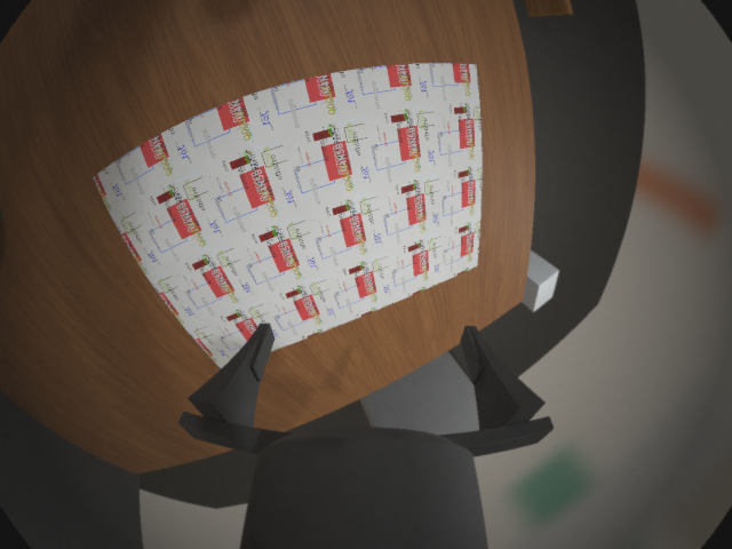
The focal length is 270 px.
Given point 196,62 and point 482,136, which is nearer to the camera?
point 196,62

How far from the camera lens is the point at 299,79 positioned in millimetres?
133

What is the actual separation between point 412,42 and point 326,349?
28.5 centimetres

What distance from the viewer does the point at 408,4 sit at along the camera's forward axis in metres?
0.118

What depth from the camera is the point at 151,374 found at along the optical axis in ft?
0.670

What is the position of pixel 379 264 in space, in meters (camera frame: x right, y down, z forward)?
(0.011, -0.008, 0.235)

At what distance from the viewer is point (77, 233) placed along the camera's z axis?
11.5 cm

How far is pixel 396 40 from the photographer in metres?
0.134

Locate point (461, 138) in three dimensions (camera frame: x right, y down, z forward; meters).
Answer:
(0.079, -0.112, 0.194)

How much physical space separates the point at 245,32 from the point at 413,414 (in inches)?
51.92

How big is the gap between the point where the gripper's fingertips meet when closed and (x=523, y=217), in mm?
260

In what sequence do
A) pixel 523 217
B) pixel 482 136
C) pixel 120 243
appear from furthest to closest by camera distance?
pixel 523 217 > pixel 482 136 > pixel 120 243

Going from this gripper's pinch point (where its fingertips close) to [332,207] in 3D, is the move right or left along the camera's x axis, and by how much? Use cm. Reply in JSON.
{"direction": "left", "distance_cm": 2.5}

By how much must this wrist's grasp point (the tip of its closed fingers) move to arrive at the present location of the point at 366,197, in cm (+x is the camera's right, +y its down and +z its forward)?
(0.0, -8.5, 7.5)

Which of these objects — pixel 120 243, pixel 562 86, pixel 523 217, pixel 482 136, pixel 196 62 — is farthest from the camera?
pixel 562 86

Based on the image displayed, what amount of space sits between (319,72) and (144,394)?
0.355 m

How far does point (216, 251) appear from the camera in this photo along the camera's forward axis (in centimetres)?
17.4

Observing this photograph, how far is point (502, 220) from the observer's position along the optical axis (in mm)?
264

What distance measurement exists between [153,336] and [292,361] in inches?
5.62

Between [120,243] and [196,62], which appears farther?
[120,243]

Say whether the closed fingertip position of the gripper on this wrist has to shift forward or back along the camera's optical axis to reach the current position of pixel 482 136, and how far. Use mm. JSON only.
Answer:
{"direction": "forward", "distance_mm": 79}

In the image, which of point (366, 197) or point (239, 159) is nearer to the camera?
point (239, 159)

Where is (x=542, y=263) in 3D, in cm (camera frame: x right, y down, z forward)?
(122.8, -7.6, 159.4)

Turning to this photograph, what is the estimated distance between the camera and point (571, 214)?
6.470ft

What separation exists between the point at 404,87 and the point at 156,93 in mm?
165

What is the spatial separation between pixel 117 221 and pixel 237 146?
0.104 metres

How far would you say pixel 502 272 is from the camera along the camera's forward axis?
1.038ft
